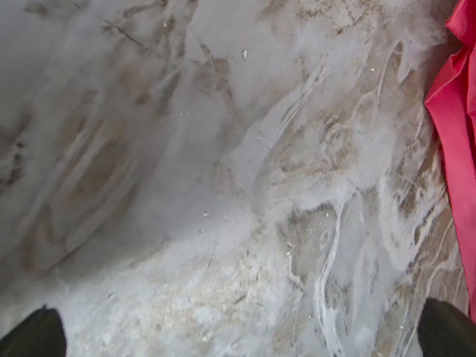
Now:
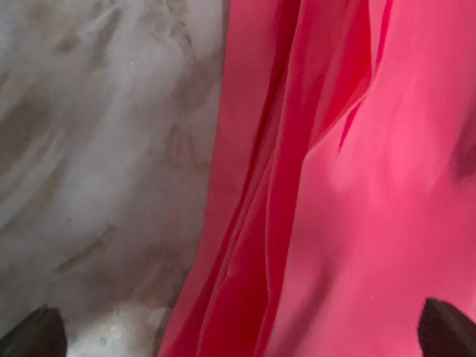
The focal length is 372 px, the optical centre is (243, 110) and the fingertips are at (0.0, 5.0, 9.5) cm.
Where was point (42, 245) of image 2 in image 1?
[119, 246]
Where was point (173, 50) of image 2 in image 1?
[217, 101]
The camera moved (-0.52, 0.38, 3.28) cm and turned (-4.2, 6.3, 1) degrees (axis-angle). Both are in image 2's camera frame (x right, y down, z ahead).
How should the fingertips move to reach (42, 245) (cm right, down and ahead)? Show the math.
Same point in image 1: (119, 246)
Lens distortion: small
Corrected for the turn = (119, 246) rotated by (4.2, -6.3, -1) degrees = (78, 223)
Shift in x = 78 − 42 = 36 px
Pixels from centre = 78 − 243 = -165 px
Depth = (focal length × move right − pixels from centre × move ahead) ÷ shift = (372 × (-0.52) − (-165) × 3.28) ÷ 36 = (-193.44 − (-541.2)) ÷ 36 = 347.76 ÷ 36 = 9.7 cm
Right of the camera ≈ -5.2 cm
Down from the camera ≈ 3.3 cm
From the fingertips = (right, down, depth) − fingertips = (-5.2, 3.3, 9.7) − (0.0, 5.0, 9.5) = (-5.2, -1.7, 0.2) cm
Between the fingers? no
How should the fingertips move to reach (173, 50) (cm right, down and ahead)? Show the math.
Same point in image 1: (217, 101)
Lens distortion: small, but non-square pixels can throw off triangulation
Depth by eye ≈ 11.9 cm
Right of the camera = (x − centre x) × depth ÷ focal length = (173 − 243) × 11.9 ÷ 372 = -2.2 cm
Down from the camera = (y − centre y) × depth ÷ focal length = (50 − 110) × 11.9 ÷ 372 = -1.9 cm
From the fingertips = (right, down, depth) − fingertips = (-2.2, -1.9, 11.9) − (0.0, 5.0, 9.5) = (-2.2, -6.9, 2.4) cm
Between the fingers? no
